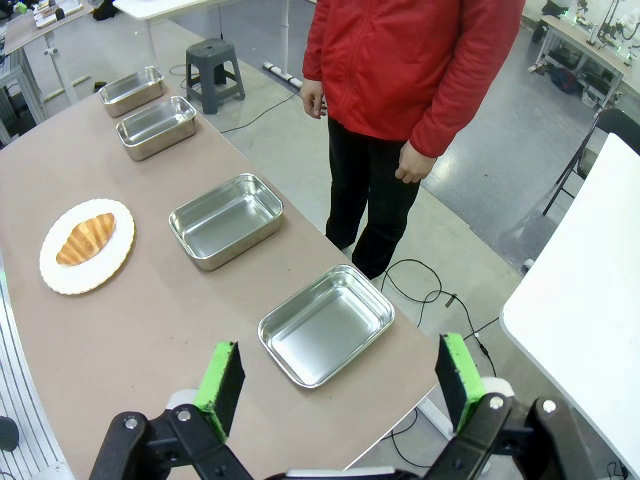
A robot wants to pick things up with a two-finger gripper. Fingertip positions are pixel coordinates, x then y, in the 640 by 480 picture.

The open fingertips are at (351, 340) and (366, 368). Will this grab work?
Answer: Yes

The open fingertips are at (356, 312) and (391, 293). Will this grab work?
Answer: Yes

